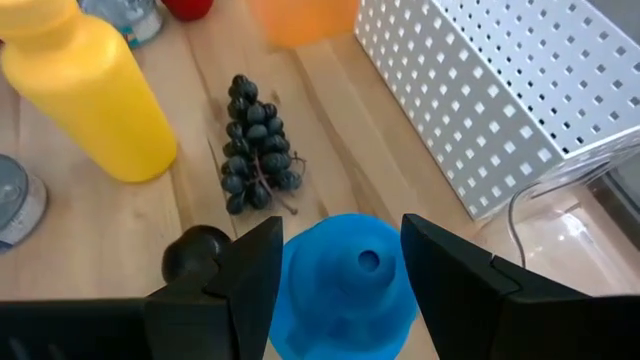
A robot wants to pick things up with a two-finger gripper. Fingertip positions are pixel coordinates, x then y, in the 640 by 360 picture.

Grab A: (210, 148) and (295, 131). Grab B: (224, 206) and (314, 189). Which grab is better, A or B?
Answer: A

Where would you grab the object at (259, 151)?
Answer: [[212, 145], [302, 146]]

